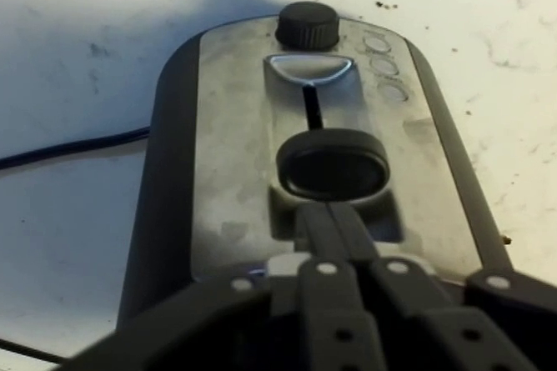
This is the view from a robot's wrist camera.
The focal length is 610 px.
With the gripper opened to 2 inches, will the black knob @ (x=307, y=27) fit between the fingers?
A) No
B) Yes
B
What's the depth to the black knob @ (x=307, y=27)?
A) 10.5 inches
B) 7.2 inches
A
